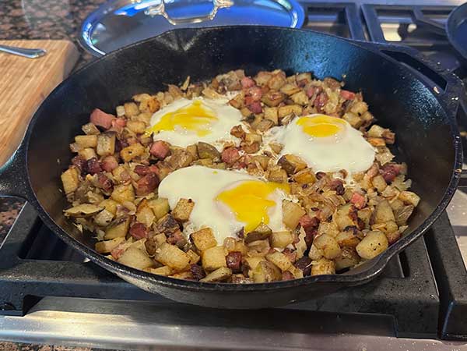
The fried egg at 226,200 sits 21 inches from the camera.
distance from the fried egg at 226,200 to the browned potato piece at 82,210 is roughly 4 inches
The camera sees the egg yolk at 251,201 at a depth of 21 inches.
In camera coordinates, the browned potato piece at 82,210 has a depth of 21 inches.
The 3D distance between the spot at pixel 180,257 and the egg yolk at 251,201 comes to 3 inches.
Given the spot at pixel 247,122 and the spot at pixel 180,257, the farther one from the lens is the spot at pixel 247,122.
